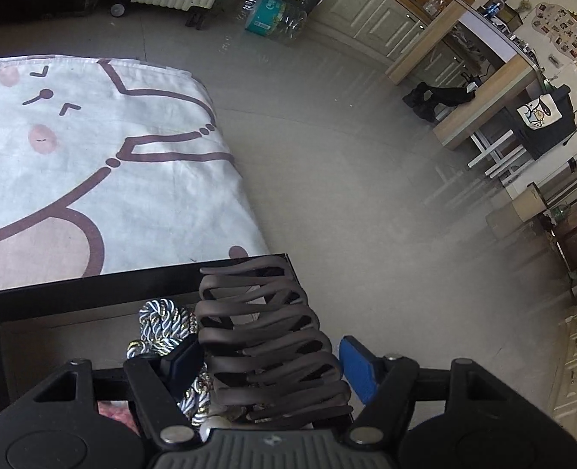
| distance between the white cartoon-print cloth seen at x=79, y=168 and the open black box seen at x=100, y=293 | 0.15 m |
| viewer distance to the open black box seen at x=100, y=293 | 0.16 m |
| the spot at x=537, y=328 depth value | 1.14 m |
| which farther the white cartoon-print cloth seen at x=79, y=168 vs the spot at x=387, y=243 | the spot at x=387, y=243 |
